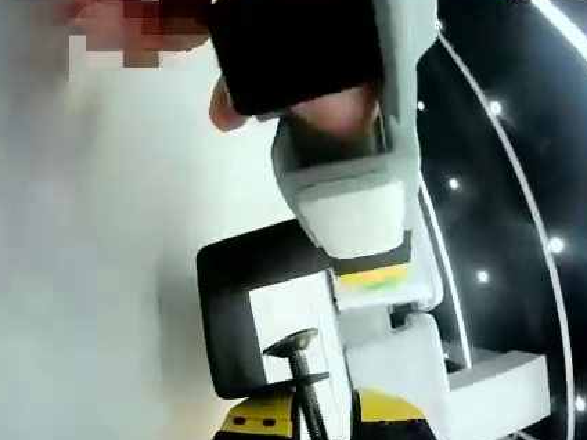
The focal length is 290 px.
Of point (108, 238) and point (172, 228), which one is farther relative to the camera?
point (172, 228)

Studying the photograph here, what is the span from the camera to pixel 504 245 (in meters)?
2.978

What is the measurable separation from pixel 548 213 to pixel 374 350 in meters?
2.775

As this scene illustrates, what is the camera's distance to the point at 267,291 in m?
0.236

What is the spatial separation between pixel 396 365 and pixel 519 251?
10.473ft

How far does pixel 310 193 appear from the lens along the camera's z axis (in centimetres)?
5.6

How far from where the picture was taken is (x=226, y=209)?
19.1 centimetres

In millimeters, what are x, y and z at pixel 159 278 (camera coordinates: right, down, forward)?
(-53, 22, 104)

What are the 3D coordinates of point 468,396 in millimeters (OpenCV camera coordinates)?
(1602, 1637, 1992)

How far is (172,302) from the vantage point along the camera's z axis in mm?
108

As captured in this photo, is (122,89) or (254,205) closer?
(122,89)

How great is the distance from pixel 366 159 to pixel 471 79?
378.6cm

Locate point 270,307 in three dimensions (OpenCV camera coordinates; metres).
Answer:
(-0.020, 0.071, 0.231)

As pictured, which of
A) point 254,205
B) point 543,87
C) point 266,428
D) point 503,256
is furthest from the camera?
point 503,256

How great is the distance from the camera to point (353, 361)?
65.4cm

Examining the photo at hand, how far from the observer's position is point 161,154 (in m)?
0.123

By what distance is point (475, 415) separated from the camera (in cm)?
189.7

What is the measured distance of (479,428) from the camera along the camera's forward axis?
6.016 feet

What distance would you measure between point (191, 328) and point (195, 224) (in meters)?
0.053

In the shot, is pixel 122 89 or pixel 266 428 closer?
pixel 266 428

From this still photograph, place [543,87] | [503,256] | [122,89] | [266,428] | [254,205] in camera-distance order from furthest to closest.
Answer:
[503,256], [543,87], [254,205], [122,89], [266,428]

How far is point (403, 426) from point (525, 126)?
333.6 cm

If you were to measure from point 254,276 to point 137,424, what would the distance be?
0.222ft
